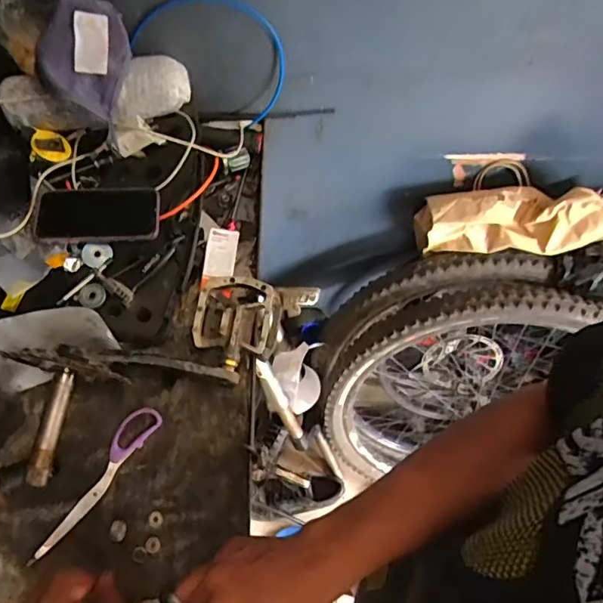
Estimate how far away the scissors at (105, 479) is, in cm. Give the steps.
Edge pixels: (154, 409), (27, 564)
Physical span across the view ≈ 21.9 cm
Apparent span = √((154 - 27)² + (564 - 409)²) = 200 px
Focal length ≈ 520 px
Distance from the camera = focal length × physical span / apparent span = 520 × 21.9 / 200 = 56.9 cm
